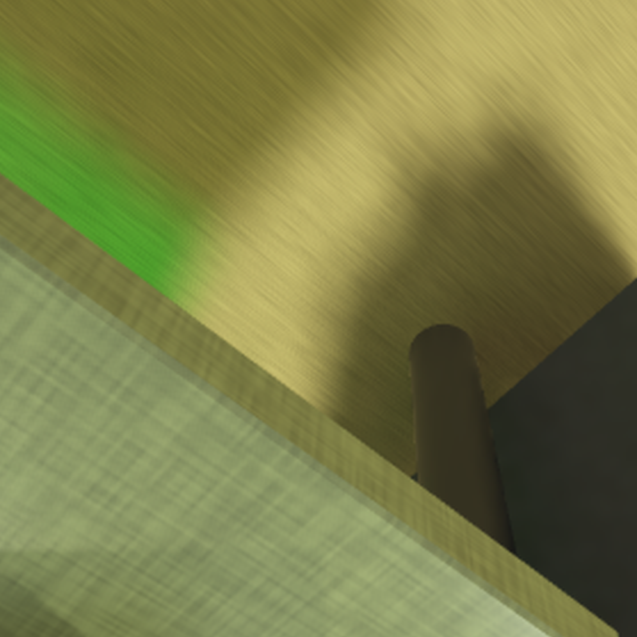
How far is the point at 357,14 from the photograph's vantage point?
40.25 inches

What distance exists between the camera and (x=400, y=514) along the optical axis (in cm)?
25.9

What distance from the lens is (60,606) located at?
0.275 meters

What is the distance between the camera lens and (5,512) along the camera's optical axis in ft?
0.852

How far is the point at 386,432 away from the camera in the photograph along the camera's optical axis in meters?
1.254

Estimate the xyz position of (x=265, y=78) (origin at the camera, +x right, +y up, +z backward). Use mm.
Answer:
(-56, 266, -1058)

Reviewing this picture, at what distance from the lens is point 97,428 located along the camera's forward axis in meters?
0.245

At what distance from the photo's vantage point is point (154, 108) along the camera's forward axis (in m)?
1.081

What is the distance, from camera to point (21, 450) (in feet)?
0.820

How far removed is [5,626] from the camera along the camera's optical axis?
0.280 m
